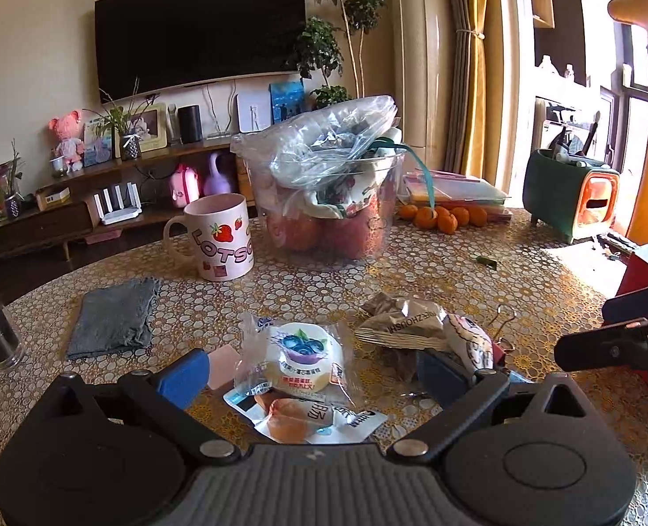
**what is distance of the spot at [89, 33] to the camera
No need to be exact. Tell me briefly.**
1.2 m, roughly.

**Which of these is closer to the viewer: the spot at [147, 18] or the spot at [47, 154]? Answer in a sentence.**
It's the spot at [147, 18].

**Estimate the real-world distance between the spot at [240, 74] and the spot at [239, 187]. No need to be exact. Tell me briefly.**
Straight line: 0.6 m.

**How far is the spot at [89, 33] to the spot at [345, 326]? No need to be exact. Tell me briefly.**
2.1 m

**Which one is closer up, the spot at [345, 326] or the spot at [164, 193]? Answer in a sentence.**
That would be the spot at [345, 326].

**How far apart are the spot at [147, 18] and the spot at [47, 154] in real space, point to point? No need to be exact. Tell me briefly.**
About 1.0 m, straight-line.

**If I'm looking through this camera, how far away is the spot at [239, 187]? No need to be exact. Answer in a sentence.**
I'd say 1.6 m.

